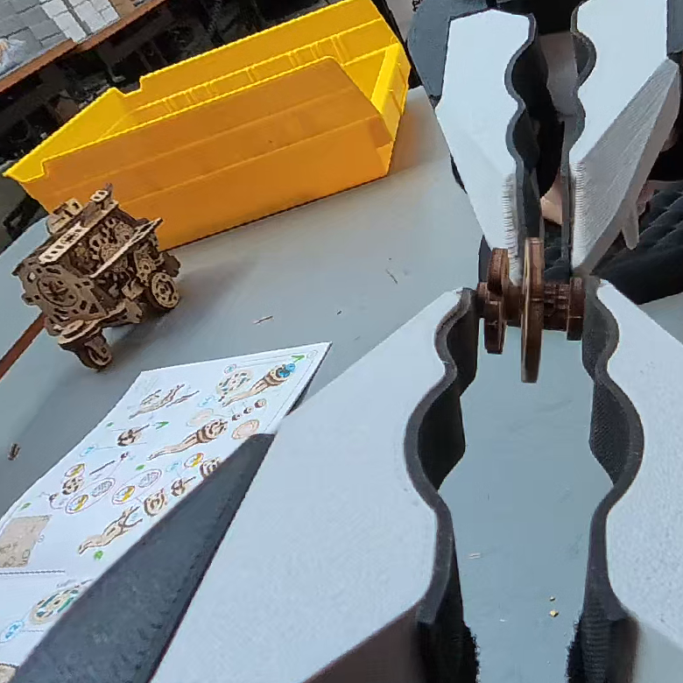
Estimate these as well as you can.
point x=314, y=436 or point x=70, y=493 nearer to camera
point x=314, y=436
Can you tell how far point x=388, y=299 is from the camera? (Unit: inches)
17.3 inches
Next, the distance between point x=388, y=299 and point x=384, y=588. (Unit: inches)
14.5 inches
Is point x=477, y=77 less than 10 inches away from where the picture was taken? Reply YES or NO.
YES
Is point x=618, y=112 in excess of 10 inches from the lens? Reply YES or NO.
NO
Which is the far one, point x=38, y=511 or point x=384, y=588?
point x=38, y=511
Quick check: how far is point x=618, y=112 from point x=477, y=77? (Unit: inches)
1.8 inches
